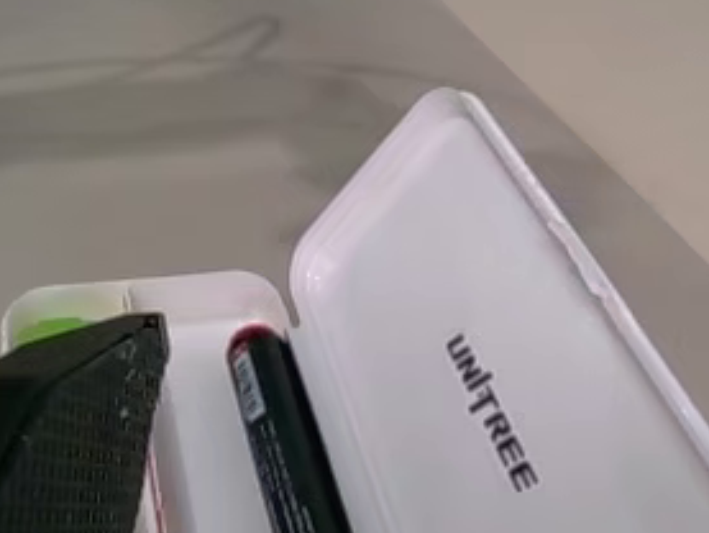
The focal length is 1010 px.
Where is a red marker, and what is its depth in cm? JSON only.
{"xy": [285, 447], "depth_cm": 27.5}
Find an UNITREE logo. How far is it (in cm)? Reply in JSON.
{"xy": [485, 408], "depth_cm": 24.7}
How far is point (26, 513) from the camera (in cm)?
6.9
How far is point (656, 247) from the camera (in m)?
0.408
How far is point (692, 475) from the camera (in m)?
0.198
